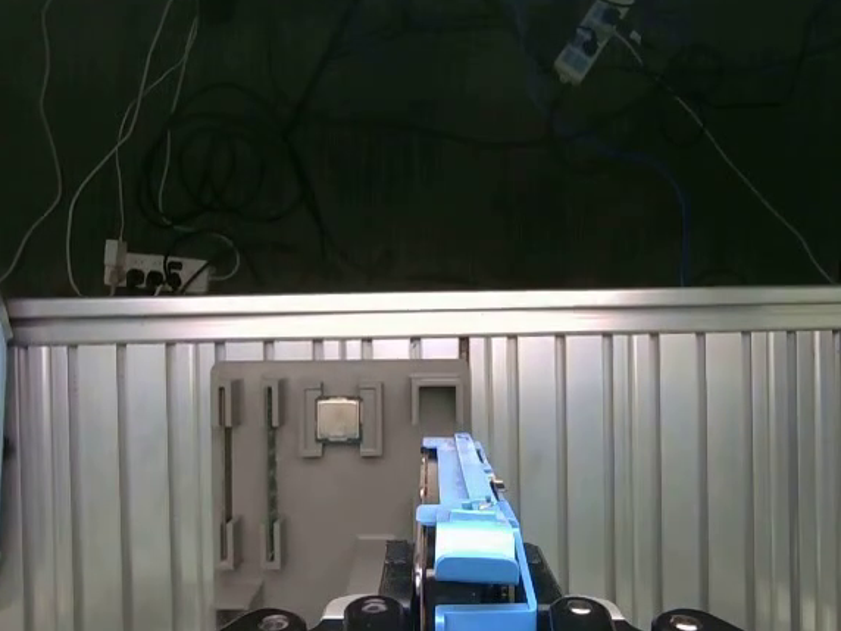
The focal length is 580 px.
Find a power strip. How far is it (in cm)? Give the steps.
Position in the image: (130, 271)
Edges: (105, 262), (208, 285)
Apparent size = sqrt((208 - 105)**2 + (285 - 262)**2) = 106 px
Physical size ~ 22.8 cm
Distance = focal length * physical size / apparent size = 580 * 22.8 / 106 = 124.8 cm
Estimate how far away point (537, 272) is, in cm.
133.0
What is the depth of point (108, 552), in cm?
47.0
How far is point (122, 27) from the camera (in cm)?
129.7
